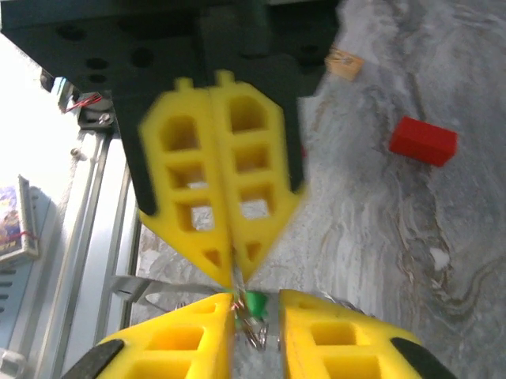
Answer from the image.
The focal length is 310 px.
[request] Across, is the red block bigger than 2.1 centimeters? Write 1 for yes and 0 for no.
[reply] 1
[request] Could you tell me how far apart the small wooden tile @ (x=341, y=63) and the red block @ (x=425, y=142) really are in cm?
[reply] About 15.0 centimeters
